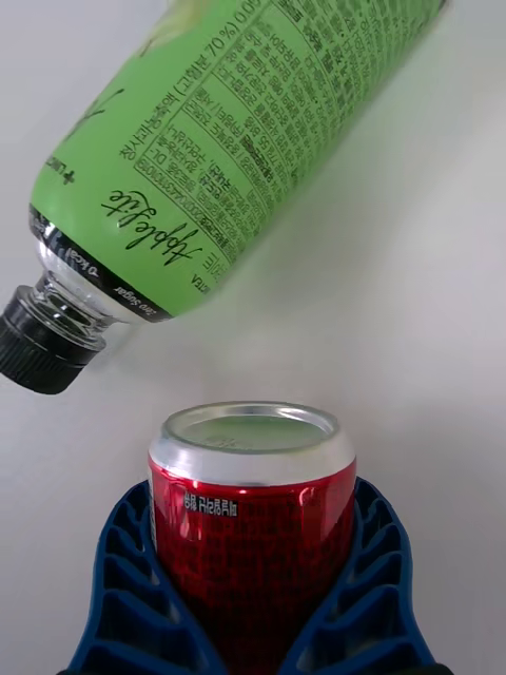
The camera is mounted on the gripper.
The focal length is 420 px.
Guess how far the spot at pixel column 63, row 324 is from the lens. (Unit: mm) 127 mm.
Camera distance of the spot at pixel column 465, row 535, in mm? 140 mm.
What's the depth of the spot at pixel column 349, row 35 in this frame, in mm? 113 mm.
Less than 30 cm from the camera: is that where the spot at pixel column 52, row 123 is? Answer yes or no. Yes.
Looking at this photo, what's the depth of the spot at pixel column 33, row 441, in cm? 17.0 cm.
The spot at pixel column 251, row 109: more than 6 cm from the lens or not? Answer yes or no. Yes.
